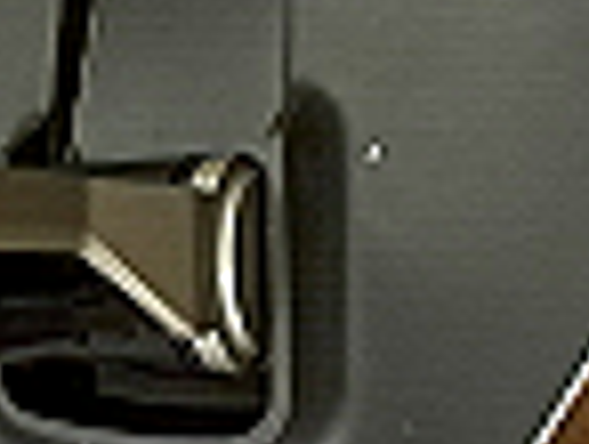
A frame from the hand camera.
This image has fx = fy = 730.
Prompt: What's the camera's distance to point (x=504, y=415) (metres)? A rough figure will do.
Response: 0.40 metres

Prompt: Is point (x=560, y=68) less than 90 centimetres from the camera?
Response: yes

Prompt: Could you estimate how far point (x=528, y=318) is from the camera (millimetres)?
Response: 404 millimetres

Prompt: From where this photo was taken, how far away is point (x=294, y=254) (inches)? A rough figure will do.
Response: 17 inches

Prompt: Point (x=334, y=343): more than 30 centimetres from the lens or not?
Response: yes

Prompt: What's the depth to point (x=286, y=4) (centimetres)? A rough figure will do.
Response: 51 centimetres

